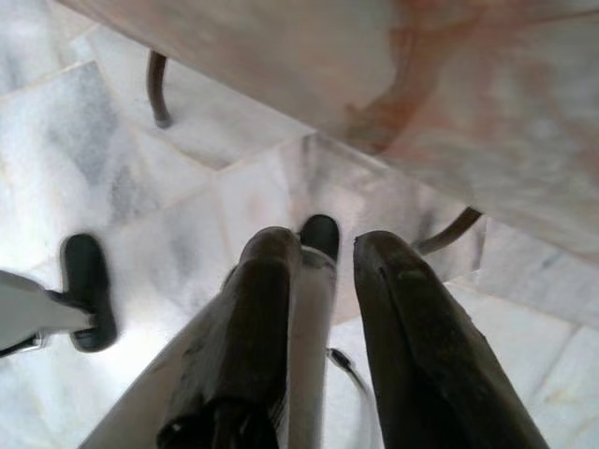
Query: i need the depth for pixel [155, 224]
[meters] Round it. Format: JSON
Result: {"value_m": 0.64}
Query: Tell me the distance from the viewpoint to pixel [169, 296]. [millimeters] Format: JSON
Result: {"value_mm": 647}
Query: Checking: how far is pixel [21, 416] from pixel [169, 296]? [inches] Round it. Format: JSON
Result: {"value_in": 13}
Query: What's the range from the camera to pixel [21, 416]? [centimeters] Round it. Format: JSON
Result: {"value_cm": 67}
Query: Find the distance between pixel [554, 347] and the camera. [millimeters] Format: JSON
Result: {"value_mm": 661}
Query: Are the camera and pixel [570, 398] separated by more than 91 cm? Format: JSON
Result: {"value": false}
